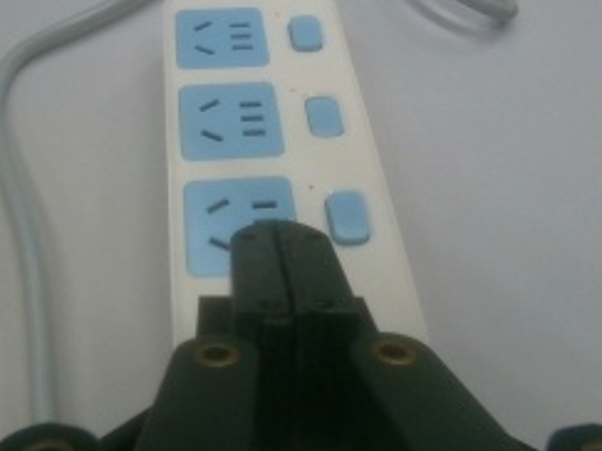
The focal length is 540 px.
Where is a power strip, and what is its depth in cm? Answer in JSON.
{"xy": [273, 159], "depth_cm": 17.6}
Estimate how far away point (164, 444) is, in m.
0.057
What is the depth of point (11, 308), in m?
0.180
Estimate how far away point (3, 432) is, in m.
0.160
